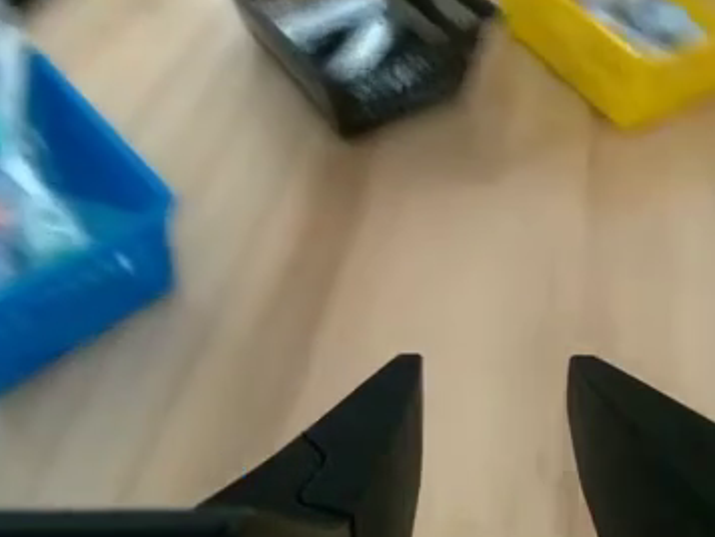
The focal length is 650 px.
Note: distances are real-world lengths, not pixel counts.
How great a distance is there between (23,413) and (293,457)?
245mm

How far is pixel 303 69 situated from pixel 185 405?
18.1cm

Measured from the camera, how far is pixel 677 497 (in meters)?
0.063

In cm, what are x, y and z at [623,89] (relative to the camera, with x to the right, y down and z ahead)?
(14.2, -9.6, 33.1)

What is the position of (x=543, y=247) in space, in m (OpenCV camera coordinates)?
(0.091, -0.010, 0.309)

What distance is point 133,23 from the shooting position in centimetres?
46.1

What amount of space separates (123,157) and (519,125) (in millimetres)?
211

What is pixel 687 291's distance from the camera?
0.934ft

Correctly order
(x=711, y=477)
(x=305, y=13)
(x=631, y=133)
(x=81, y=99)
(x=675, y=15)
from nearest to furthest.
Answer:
(x=711, y=477) < (x=81, y=99) < (x=631, y=133) < (x=675, y=15) < (x=305, y=13)

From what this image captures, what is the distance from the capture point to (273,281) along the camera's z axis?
0.311 meters

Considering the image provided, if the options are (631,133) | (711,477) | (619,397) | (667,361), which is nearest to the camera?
(711,477)

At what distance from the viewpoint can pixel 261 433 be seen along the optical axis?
0.861 ft

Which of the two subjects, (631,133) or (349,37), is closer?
(631,133)

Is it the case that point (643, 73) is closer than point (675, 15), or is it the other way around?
point (643, 73)

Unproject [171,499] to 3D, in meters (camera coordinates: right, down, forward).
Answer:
(-0.068, 0.086, 0.249)

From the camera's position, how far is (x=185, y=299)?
0.308 metres

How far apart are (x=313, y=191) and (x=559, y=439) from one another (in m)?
0.178

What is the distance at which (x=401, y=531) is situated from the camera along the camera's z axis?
0.085 meters

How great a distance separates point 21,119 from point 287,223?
0.425 feet

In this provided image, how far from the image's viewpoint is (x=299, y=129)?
1.242ft

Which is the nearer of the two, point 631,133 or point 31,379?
point 31,379

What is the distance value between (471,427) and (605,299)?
0.090 meters

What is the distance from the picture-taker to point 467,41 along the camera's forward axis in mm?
345
